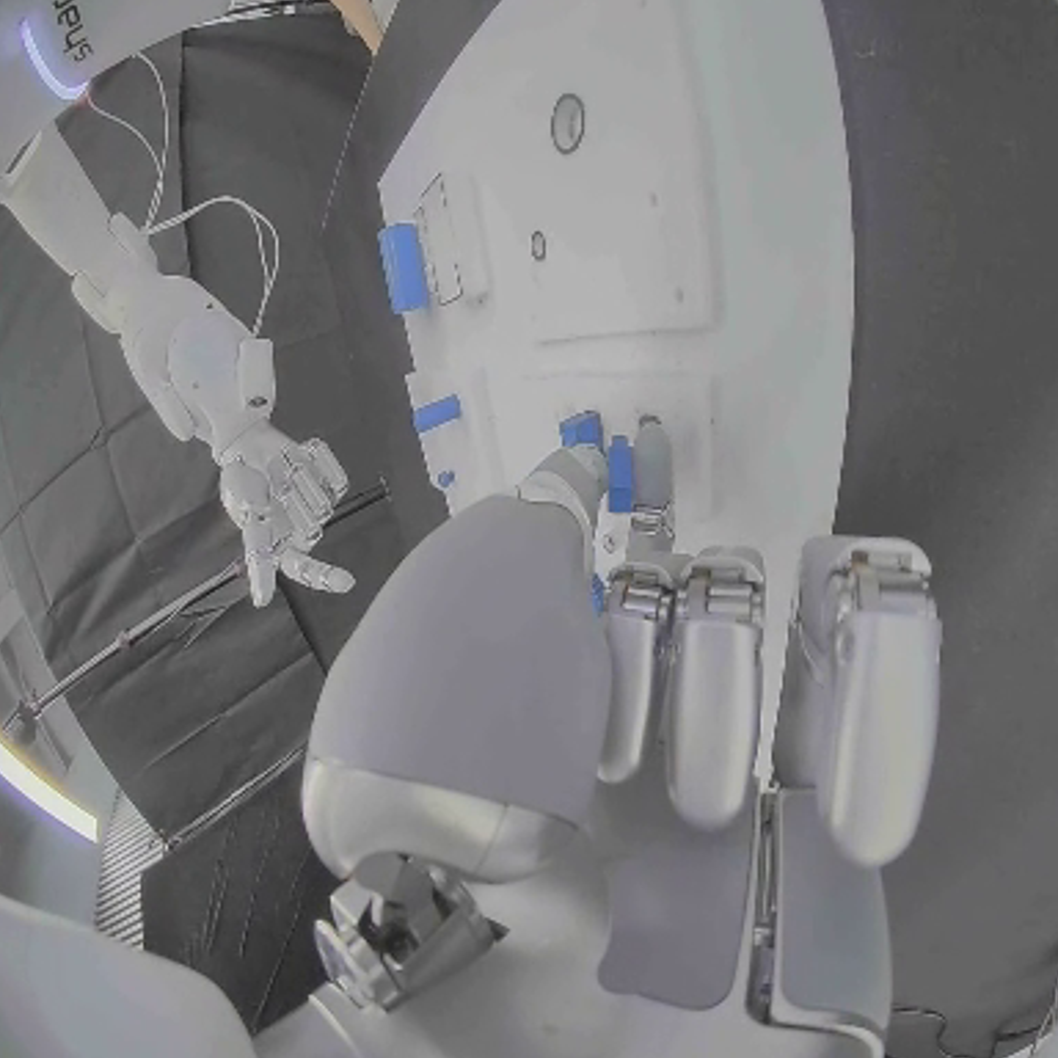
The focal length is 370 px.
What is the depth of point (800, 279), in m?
0.098
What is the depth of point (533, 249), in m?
0.175
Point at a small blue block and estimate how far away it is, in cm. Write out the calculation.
Position in the image: (400, 243)
Opposite edges: (395, 224), (413, 310)
Span in pixels = √((413 - 395)² + (310 - 224)²) = 88 px
True span ≈ 6.4 cm
Distance from the camera = focal length × true span / span in pixels = 370 × 6.4 / 88 = 26.9 cm
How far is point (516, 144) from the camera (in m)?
0.159
